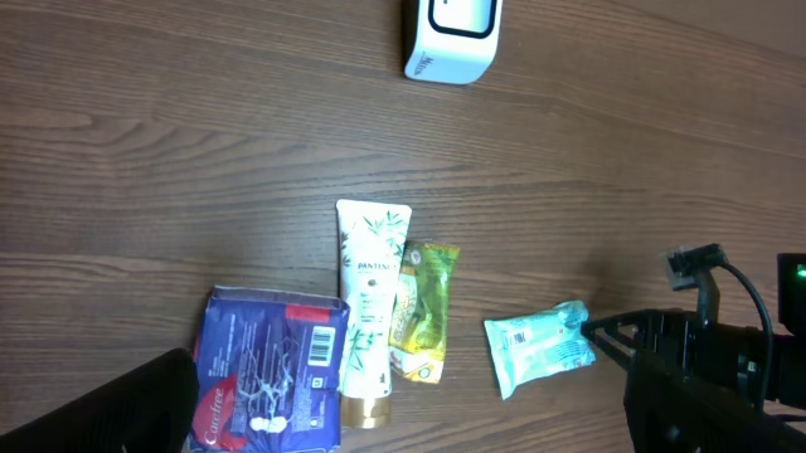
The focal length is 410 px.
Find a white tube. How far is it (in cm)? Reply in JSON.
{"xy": [373, 222], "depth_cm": 41.2}
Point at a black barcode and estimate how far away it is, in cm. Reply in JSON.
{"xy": [320, 354], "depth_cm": 34.8}
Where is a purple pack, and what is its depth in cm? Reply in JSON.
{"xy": [270, 344], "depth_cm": 33.5}
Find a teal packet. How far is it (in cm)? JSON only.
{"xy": [538, 344], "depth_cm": 46.5}
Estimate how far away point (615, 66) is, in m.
0.547
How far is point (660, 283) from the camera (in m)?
0.543
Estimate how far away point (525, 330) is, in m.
0.464
